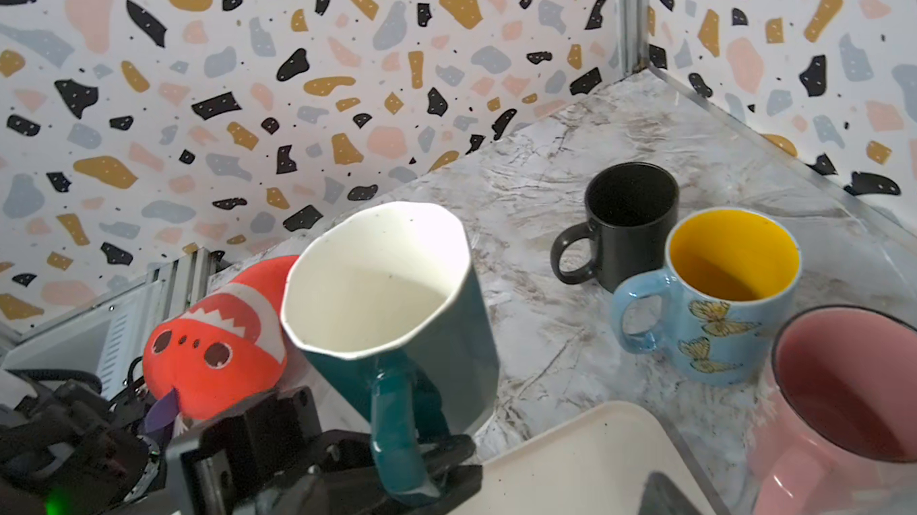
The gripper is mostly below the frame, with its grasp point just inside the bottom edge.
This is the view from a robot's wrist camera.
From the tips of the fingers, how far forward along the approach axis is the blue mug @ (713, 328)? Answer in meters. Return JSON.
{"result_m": 0.195}

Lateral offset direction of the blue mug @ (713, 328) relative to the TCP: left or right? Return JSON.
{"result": "right"}

